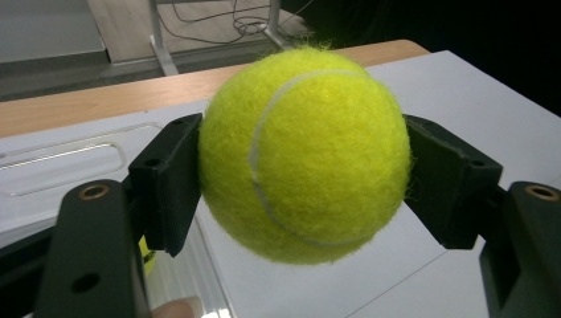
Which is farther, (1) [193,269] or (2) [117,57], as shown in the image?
(2) [117,57]

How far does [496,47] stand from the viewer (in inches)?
40.22

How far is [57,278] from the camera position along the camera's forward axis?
50mm

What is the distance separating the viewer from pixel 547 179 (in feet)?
1.198

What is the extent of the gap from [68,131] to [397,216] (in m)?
0.366

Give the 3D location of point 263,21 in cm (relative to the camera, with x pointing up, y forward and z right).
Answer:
(106.9, 223.3, -12.9)

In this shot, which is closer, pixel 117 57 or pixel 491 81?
pixel 491 81

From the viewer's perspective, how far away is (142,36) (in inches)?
72.59

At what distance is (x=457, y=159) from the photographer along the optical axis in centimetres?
7.9

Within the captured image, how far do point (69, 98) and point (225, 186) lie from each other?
40.8 centimetres

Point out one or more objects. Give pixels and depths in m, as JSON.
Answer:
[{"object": "yellow tennis ball", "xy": [304, 155], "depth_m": 0.078}]

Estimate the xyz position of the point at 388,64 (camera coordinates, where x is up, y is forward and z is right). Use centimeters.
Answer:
(17.4, 52.6, 19.8)

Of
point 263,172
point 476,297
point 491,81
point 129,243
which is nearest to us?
point 129,243

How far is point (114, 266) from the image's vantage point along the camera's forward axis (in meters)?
0.053

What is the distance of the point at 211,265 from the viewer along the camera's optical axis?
233 millimetres

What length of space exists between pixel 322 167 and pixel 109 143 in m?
0.209

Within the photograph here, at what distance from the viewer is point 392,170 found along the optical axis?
0.086 meters

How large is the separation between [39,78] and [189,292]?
176.0 centimetres
